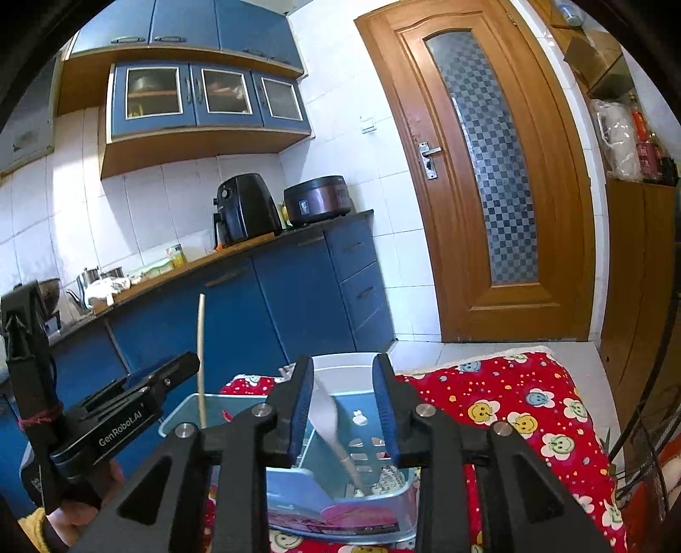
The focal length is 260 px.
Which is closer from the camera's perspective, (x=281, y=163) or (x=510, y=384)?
(x=510, y=384)

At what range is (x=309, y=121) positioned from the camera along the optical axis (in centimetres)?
126.7

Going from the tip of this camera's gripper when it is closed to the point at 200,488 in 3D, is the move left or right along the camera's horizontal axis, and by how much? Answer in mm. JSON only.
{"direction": "left", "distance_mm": 42}

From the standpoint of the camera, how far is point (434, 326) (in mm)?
1401

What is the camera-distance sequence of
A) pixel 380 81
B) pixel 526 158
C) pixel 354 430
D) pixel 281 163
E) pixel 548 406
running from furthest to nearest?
1. pixel 281 163
2. pixel 380 81
3. pixel 526 158
4. pixel 548 406
5. pixel 354 430

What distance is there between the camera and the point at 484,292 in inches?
44.92

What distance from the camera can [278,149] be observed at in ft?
4.569

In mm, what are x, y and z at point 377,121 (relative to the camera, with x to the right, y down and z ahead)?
(180, -874, 1090)

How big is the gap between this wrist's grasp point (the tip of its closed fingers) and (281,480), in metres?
0.075

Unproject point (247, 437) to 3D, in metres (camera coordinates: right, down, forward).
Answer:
(-0.027, 0.040, 0.063)

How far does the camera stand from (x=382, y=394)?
0.315ft

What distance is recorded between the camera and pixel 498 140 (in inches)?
32.75

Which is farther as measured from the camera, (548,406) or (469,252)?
(469,252)

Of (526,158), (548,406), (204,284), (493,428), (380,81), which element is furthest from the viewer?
(380,81)

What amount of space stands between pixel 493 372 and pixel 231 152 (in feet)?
4.759

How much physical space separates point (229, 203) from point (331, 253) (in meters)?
0.473

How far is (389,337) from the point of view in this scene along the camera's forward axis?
1.492 m

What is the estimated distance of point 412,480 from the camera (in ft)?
0.393

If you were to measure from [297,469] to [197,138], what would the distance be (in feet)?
3.863

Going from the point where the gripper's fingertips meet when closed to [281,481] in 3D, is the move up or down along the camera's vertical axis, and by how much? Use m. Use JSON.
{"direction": "down", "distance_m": 0.067}

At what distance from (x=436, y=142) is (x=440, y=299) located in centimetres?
77.9

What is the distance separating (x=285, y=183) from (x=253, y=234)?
761 millimetres

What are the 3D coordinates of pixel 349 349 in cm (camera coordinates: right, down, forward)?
(3.5, 24.3, 116.4)

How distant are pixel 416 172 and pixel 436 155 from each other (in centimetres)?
13.0

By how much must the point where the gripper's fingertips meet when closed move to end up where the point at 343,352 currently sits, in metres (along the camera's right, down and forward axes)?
(0.007, 0.211, 0.993)

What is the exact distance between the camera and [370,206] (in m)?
1.321

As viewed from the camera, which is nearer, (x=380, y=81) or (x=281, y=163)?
(x=380, y=81)
